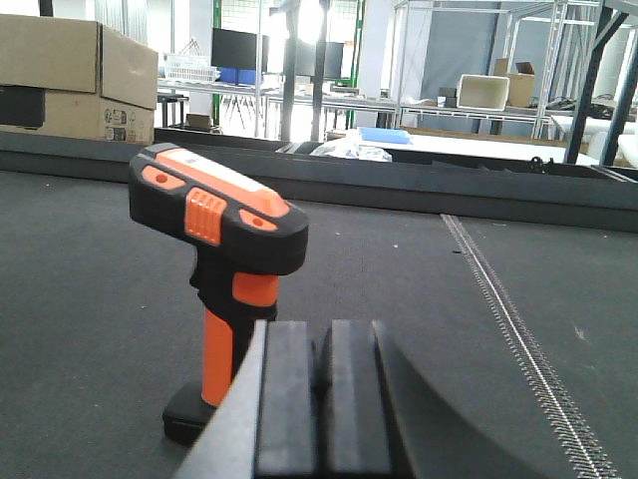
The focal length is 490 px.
1. How far does the point at <199, 396> lie from the point of view of this shot? (in centimeters) Digits only.
33.9
2. Under 20 cm from the camera, the point at <607, 309>? Answer yes or no.
No.
3. Estimate the distance from the camera to the point at <634, 441>. (in centimeters) Digits only.
36.6
4. In this image, is the point at <570, 138> over 400 cm away from the camera? Answer yes or no.
No.
5. Is the point at <457, 322> located more distant from the camera compared to the point at <55, 341>? Answer yes or no.
Yes.
6. Need depth of the point at <495, 227> from the camera. (in centimeters) Digits only.
87.5
